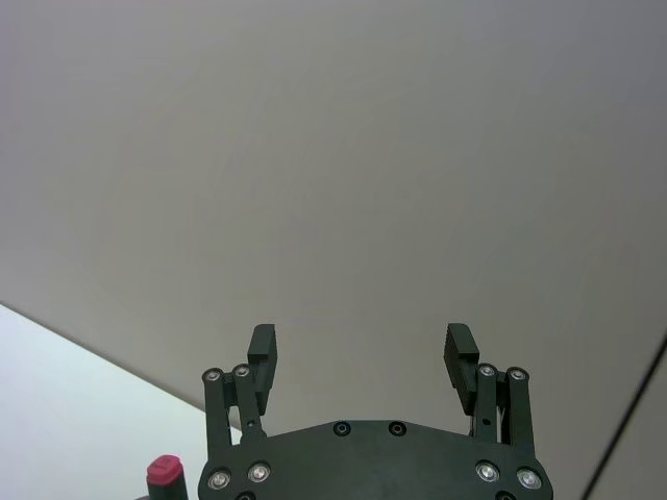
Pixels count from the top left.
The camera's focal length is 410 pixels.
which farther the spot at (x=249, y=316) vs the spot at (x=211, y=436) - The spot at (x=249, y=316).
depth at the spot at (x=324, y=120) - 294 mm.
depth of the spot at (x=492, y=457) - 108 mm.
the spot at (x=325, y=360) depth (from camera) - 349 mm.
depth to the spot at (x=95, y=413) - 395 mm.
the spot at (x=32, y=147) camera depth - 427 mm.
